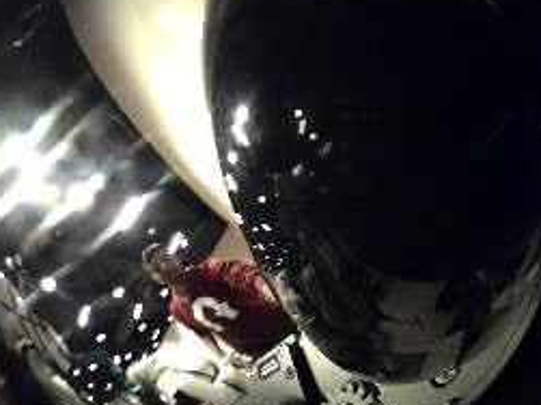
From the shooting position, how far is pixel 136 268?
308.1 centimetres

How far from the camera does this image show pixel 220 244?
560.7 cm

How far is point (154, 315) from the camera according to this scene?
3793 millimetres

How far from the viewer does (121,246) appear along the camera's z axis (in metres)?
2.655
